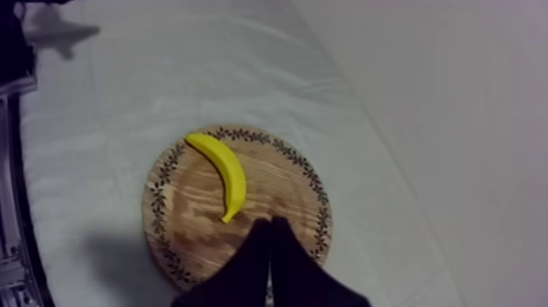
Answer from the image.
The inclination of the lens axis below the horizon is 55°.
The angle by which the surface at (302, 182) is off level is 7°.
